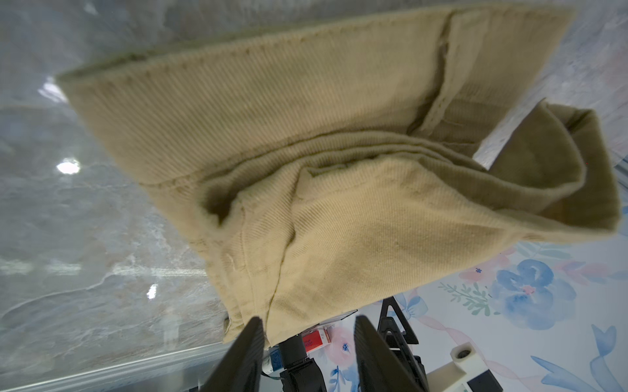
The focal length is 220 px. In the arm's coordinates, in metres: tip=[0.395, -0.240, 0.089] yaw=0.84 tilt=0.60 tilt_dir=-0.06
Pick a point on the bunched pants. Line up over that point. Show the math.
Bunched pants: at (305, 203)
Going straight down, the gripper lands at: (263, 197)
Error right in the picture ≈ 0.016 m
Error up in the picture ≈ 0.020 m (measured parallel to the ground, though from here the point appears below the landing spot)
Picture right, in the arm's axes = (cos(yaw), sin(yaw)) = (cos(0.84), sin(0.84)) = (0.667, 0.745)
Picture up, in the arm's axes = (-sin(yaw), cos(yaw)) = (-0.745, 0.667)
Move = error right × picture right + error up × picture up = 0.016 × (0.667, 0.745) + 0.020 × (-0.745, 0.667) = (-0.004, 0.025) m
Target = tip + move = (0.395, -0.240) + (-0.004, 0.025) = (0.391, -0.215) m
Distance to move = √((-0.004)² + 0.025²) = 0.025 m
Lined up before the move (within 0.02 m)? 0.025 ≥ 0.02, so no
